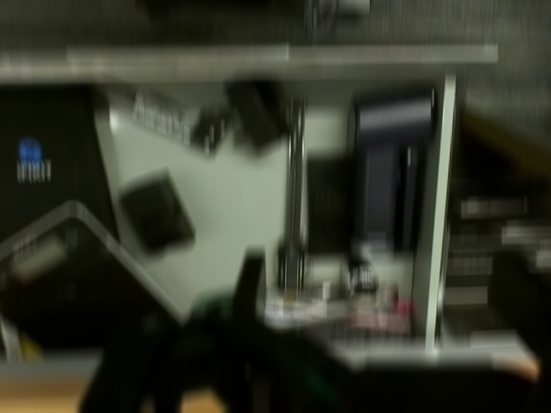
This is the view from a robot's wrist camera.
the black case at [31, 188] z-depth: 45.1 cm
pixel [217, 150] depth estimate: 46.8 cm
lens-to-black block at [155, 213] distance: 44.0 cm
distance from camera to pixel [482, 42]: 117.9 cm
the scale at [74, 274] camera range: 46.8 cm
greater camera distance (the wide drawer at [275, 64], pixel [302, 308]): pixel [302, 308]
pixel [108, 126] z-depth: 46.4 cm
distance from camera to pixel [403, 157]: 42.8 cm
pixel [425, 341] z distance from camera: 46.2 cm
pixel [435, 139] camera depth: 41.3 cm
